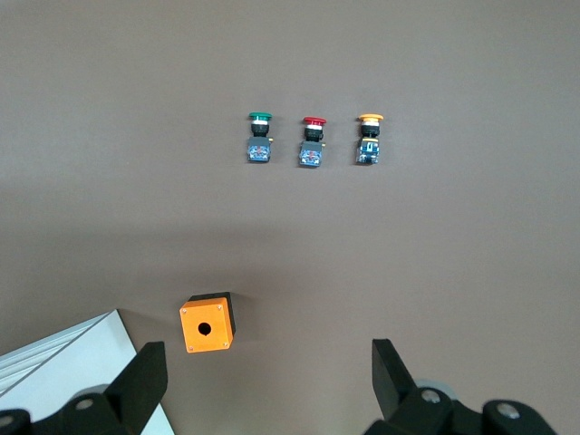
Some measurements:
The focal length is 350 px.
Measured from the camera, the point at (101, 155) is 606 millimeters away.
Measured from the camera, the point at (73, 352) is 497 millimeters away.
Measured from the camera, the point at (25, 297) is 641 millimeters away.
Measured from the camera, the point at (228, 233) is 619 millimeters away.
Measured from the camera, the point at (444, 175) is 598 millimeters away.
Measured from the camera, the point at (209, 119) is 594 millimeters away.
